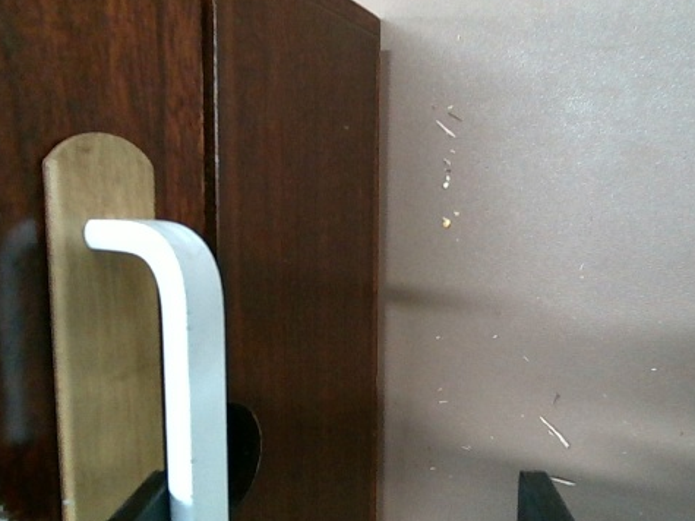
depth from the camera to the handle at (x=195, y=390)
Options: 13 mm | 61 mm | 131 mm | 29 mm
131 mm
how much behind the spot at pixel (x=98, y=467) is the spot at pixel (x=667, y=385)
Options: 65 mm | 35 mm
65 mm
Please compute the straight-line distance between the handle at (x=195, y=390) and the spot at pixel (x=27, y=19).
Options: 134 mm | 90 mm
90 mm
